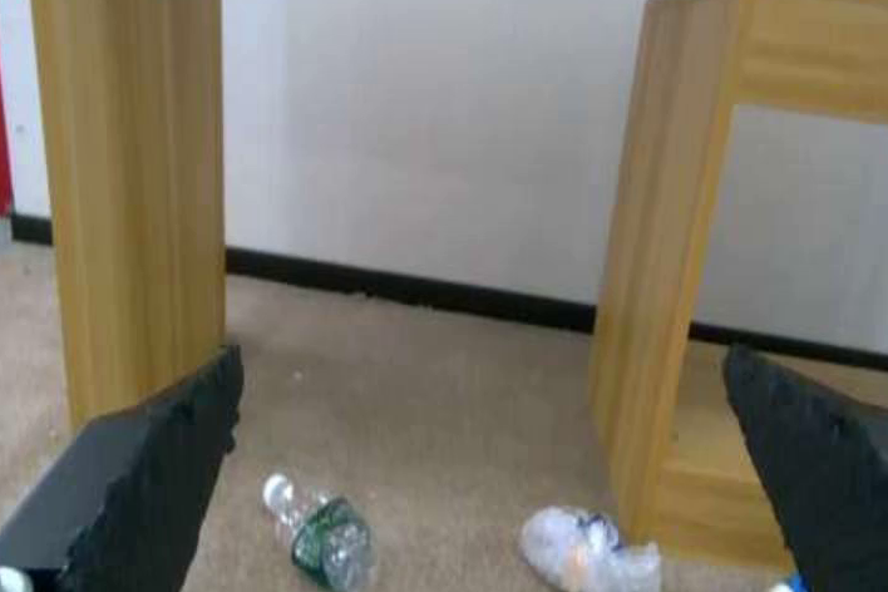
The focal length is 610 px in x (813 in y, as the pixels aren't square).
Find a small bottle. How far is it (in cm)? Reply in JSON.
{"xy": [319, 527], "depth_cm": 61.2}
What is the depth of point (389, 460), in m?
0.811
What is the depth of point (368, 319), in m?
1.202
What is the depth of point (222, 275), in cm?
104.1
